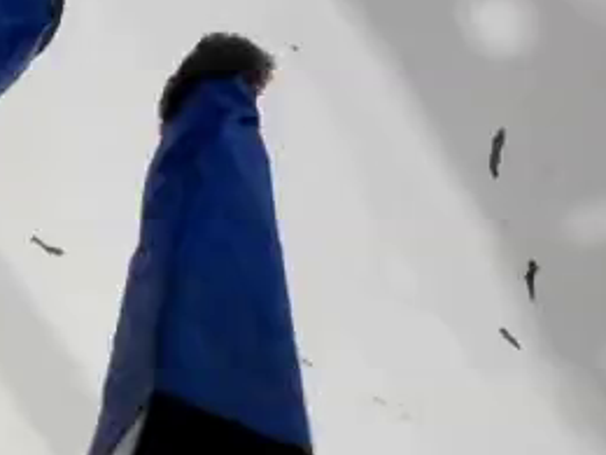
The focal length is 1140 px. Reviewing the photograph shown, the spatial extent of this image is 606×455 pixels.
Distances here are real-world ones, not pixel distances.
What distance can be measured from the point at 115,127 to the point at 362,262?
0.235ft

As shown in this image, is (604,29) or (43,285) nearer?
(604,29)

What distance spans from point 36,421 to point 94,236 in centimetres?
8.2

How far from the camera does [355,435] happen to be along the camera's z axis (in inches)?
12.11

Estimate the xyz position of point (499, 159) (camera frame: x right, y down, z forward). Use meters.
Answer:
(0.042, -0.015, 0.251)

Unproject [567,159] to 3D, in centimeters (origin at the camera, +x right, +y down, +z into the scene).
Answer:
(5.4, -1.4, 24.6)

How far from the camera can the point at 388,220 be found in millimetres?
270

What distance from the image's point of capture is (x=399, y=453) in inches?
12.01

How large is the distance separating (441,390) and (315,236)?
0.049m

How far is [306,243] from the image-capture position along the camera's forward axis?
0.927 ft

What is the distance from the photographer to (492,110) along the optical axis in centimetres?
24.6

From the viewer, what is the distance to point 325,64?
0.840 ft

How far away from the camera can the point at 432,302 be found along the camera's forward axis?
27.7cm

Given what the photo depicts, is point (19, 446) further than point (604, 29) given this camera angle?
Yes

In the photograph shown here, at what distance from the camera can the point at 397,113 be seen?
0.837 feet

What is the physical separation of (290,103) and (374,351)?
6.8cm

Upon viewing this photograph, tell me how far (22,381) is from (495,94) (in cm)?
18.5

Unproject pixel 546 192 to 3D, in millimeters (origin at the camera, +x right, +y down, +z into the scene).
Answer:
(51, -8, 251)

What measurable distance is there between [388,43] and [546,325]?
7.4 cm

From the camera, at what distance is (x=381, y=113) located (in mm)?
257
